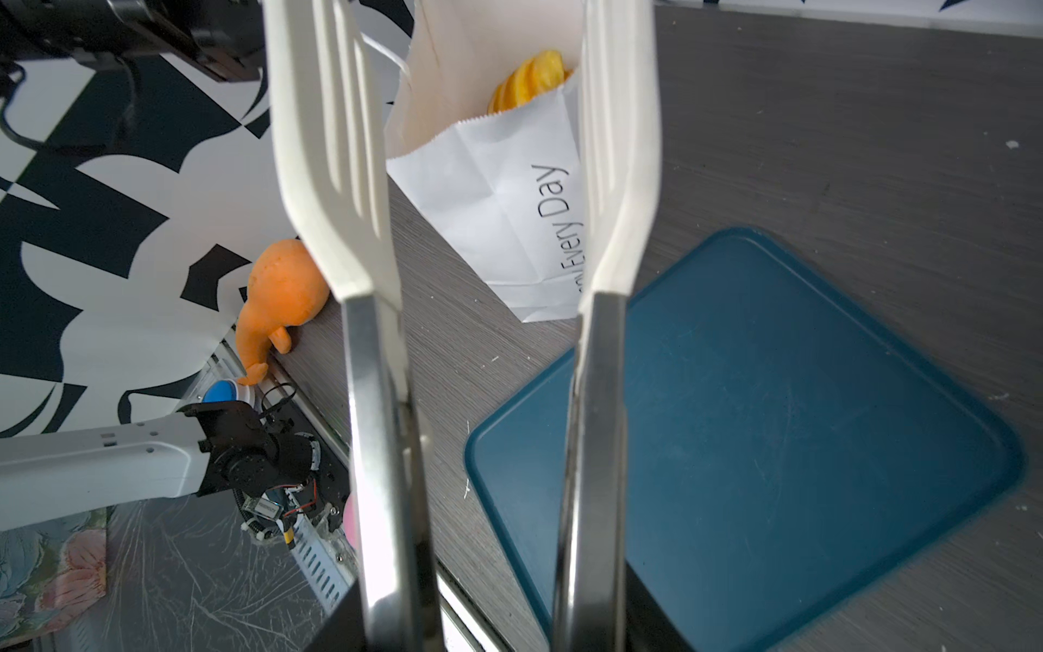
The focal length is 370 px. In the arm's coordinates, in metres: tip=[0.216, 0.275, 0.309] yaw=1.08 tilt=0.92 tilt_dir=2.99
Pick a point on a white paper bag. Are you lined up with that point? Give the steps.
White paper bag: at (490, 177)
Spot straight below the gripper: (493, 539)
Gap right in the image ≈ -0.027 m
Gap up in the image ≈ 0.172 m
Image right, in the arm's axes = (cos(yaw), sin(yaw)) = (cos(1.08), sin(1.08)) = (0.471, 0.882)
Image up, in the arm's axes = (-sin(yaw), cos(yaw)) = (-0.882, 0.471)
Move = gap right * image right + gap up * image up = -0.027 * (0.471, 0.882) + 0.172 * (-0.882, 0.471) = (-0.164, 0.057) m
New position = tip + move = (0.216, 0.275) + (-0.164, 0.057) = (0.052, 0.332) m
Length of the move = sqrt((-0.164)^2 + 0.057^2) = 0.174 m
Lined up (within 0.02 m)? 0.174 >= 0.02, so no
